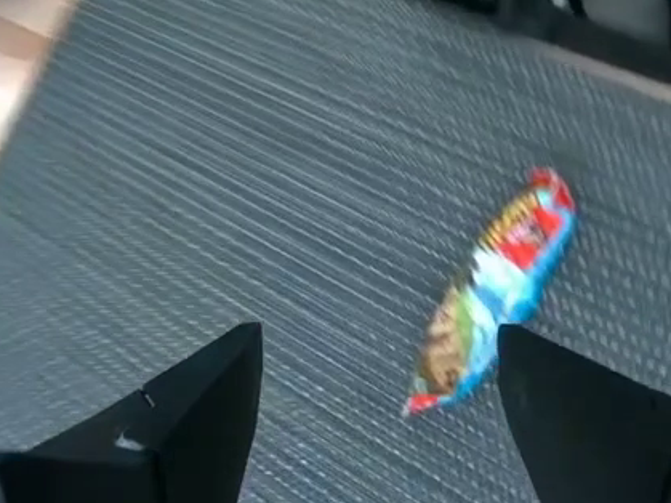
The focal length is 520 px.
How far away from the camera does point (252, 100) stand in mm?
287

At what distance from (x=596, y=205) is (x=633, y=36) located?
83 millimetres

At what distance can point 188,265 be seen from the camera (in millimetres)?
284

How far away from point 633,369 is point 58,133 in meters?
0.338

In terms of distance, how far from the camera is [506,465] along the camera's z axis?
0.767 feet

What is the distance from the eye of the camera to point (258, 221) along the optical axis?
10.91 inches

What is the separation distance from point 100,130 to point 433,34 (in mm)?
200

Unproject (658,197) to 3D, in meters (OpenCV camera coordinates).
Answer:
(0.145, -0.024, 0.232)

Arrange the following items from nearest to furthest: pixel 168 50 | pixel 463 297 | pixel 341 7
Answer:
pixel 463 297
pixel 341 7
pixel 168 50

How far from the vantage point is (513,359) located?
0.314 feet

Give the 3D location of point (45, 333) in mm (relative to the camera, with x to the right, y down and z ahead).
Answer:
(-170, 48, 301)

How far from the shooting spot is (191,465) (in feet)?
0.219

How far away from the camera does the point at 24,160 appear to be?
0.320m

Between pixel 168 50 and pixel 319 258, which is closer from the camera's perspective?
pixel 319 258

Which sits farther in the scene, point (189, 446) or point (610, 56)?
point (610, 56)

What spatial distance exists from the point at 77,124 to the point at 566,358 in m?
0.314

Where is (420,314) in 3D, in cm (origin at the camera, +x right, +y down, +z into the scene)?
(4.1, 3.1, 25.1)

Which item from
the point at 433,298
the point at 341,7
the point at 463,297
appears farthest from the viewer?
the point at 341,7

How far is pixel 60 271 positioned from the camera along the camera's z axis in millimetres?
304

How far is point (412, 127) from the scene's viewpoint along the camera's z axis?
0.863ft

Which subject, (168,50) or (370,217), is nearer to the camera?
(370,217)

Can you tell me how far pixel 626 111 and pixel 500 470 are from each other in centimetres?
17.5

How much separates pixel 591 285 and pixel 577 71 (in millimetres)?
102
